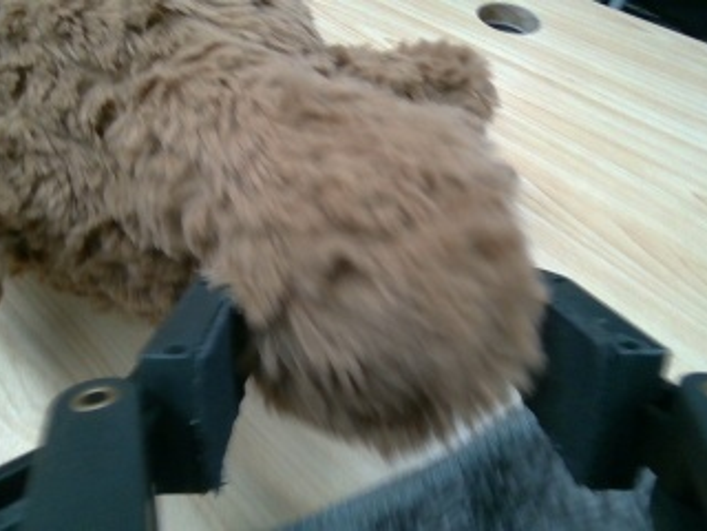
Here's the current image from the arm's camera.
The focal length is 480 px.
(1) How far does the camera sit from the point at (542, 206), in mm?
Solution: 257mm.
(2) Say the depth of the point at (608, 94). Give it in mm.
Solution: 330mm.
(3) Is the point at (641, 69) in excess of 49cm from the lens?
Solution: No.
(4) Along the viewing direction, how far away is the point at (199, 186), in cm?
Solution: 8.9cm.
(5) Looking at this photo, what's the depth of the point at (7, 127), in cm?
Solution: 11.0cm.
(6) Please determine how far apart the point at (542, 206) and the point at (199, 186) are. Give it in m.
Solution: 0.212m.
